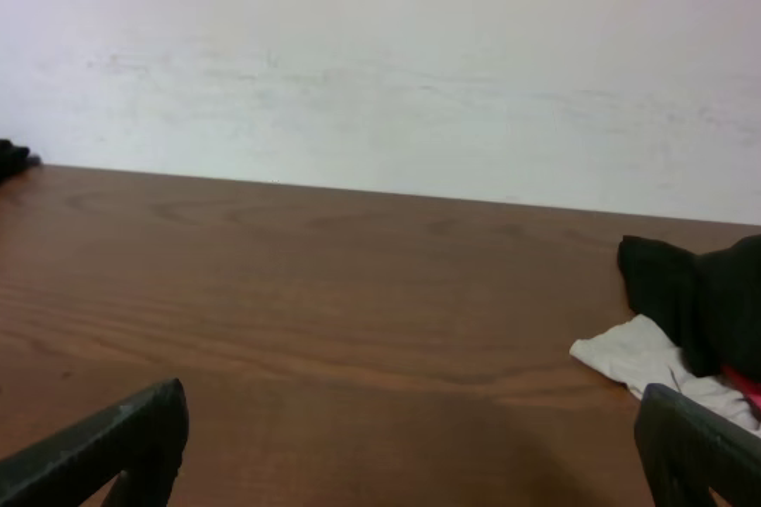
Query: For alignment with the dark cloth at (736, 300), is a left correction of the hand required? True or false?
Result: False
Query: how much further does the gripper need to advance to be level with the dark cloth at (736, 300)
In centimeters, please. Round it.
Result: 20 centimeters along the approach axis.
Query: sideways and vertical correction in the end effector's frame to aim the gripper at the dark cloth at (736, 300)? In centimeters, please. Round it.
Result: You'd move 22 centimeters right and 9 centimeters down.
